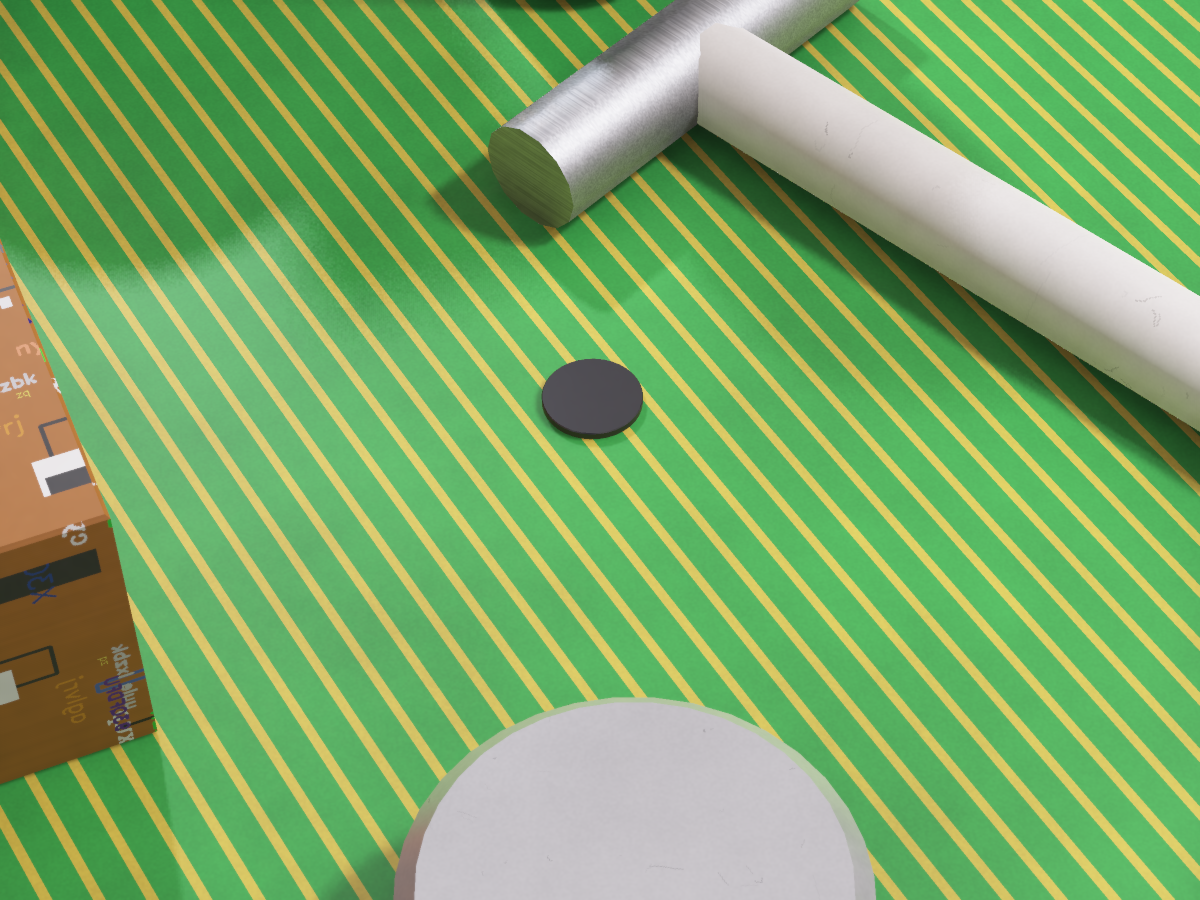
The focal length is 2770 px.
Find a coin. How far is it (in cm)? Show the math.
Position in the image: (592, 398)
Edge pixels: (542, 399), (642, 399)
Size in the image = 642 - 542 = 100 px
Real size ≈ 2.2 cm
Depth = focal length × real size / size in the image = 2770 × 2.2 / 100 = 60.9 cm
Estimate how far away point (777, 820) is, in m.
0.491
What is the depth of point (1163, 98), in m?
0.666
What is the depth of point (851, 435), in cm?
59.6
